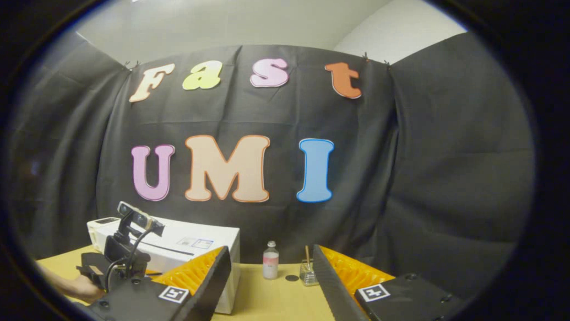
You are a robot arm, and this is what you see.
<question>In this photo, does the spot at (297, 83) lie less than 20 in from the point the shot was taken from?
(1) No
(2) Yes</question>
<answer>1</answer>
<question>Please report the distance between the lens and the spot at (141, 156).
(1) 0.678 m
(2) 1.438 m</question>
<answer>1</answer>
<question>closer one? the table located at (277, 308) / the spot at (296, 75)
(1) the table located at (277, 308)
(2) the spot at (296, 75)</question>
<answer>1</answer>
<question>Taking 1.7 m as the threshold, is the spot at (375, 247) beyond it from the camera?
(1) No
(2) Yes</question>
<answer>1</answer>
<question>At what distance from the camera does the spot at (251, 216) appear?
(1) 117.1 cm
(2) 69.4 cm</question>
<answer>2</answer>
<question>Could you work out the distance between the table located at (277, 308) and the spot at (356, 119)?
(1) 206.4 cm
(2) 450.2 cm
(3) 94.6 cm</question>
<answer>3</answer>
